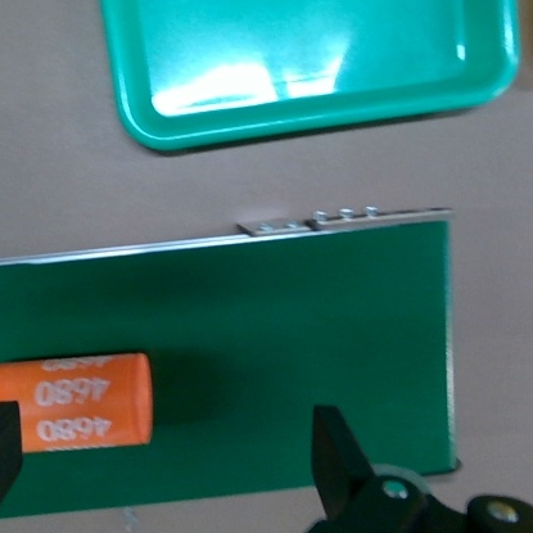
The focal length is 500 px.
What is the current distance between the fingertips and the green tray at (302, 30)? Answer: 10.4in.
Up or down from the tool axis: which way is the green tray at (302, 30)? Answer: Up.
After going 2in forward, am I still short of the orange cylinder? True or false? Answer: True.
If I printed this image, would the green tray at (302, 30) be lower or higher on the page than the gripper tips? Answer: Higher.
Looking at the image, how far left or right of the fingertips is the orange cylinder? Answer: Left: 2.2in.
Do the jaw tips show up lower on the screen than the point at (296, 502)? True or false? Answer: False.
